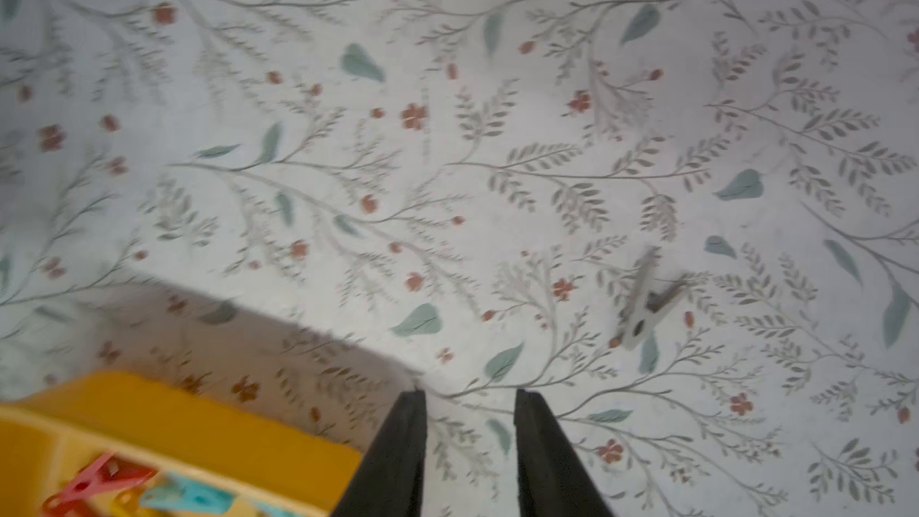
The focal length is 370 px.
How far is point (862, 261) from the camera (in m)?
0.24
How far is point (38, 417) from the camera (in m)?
0.19
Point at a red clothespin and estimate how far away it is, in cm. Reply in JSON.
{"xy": [111, 474], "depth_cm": 23.5}
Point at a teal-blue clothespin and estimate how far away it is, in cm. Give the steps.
Location: (185, 494)
Opposite edges: (147, 490), (234, 498)
Apparent size = sqrt((234 - 147)**2 + (498 - 490)**2) = 87 px
Real size ~ 5.8 cm
Distance = focal length * real size / apparent size = 370 * 5.8 / 87 = 24.7 cm
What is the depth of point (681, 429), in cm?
24.5
